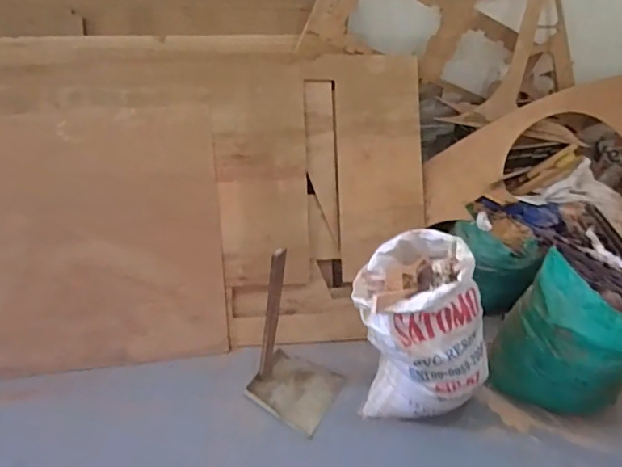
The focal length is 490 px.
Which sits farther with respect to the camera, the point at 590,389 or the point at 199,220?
the point at 199,220

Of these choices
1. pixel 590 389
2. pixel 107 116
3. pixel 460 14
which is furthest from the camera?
pixel 460 14

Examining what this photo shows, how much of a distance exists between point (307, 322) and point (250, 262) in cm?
34.2

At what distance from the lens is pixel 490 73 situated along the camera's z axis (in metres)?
2.377

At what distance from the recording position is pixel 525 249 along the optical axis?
6.105ft

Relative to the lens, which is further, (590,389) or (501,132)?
(501,132)

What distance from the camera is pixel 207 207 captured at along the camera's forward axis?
2041 millimetres

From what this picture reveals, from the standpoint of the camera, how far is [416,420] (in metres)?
1.738

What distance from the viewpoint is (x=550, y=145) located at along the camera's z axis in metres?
2.211

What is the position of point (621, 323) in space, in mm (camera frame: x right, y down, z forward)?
(924, 268, 1448)

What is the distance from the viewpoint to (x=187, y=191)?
6.767 ft

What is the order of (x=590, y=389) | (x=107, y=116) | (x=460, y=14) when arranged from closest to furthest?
(x=590, y=389) < (x=107, y=116) < (x=460, y=14)

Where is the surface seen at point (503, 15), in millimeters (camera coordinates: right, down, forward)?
(917, -1036, 2316)

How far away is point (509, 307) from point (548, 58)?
129.7cm

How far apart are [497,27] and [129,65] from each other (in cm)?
164.6

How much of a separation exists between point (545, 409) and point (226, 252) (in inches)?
52.32

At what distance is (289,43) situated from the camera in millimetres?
2114

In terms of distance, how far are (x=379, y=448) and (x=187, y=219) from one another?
3.844 ft

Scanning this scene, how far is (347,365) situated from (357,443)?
0.290 m

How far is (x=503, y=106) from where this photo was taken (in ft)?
7.062

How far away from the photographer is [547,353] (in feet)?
5.279

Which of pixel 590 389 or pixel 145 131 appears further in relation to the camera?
pixel 145 131

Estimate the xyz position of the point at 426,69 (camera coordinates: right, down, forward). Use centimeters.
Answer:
(55.5, -78.8, 234.5)
